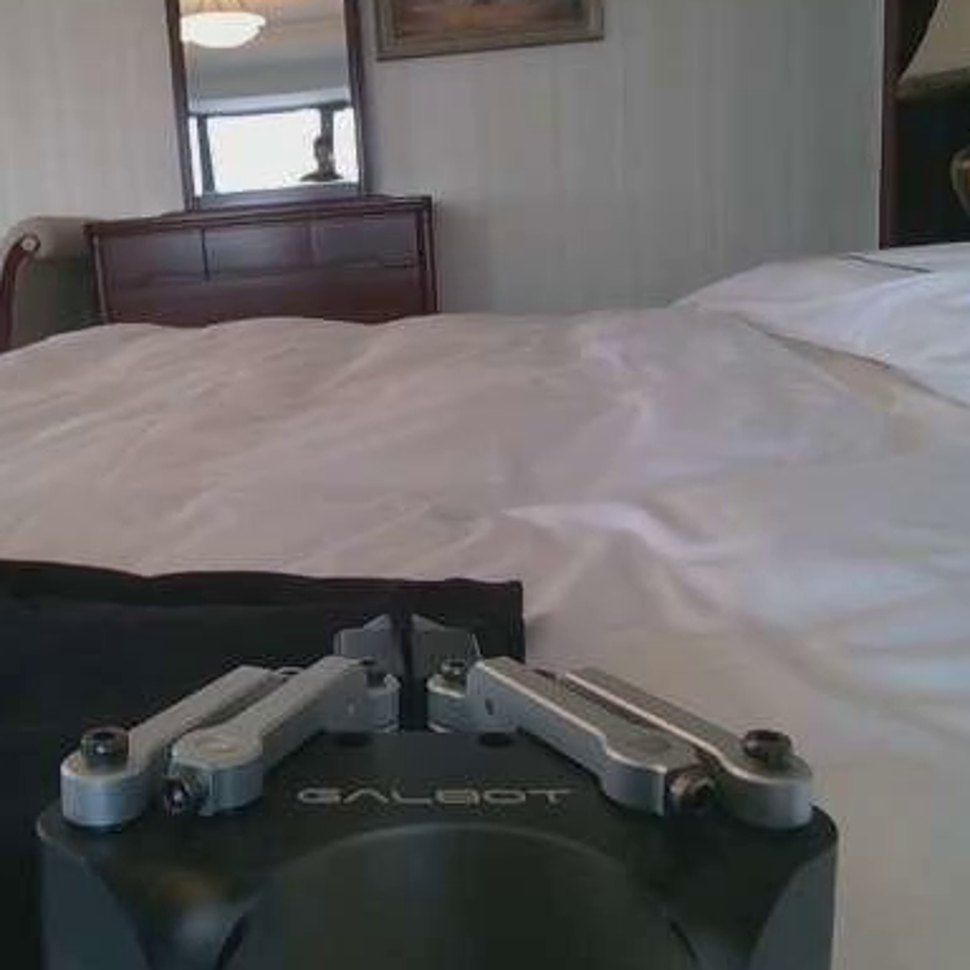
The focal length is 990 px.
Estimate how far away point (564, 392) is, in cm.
87.6
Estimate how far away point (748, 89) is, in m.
3.456
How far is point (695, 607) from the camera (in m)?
0.426
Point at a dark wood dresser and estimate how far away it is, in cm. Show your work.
Position in the image: (354, 258)
Endpoints: (94, 273), (432, 256)
Size in the image = √((432 − 94)² + (273 − 256)²) = 338 px
Actual size ≈ 114.9 cm
Depth = focal length × actual size ÷ size in the image = 990 × 114.9 ÷ 338 = 336.5 cm
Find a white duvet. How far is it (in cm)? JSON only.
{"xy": [748, 519], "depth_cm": 50.9}
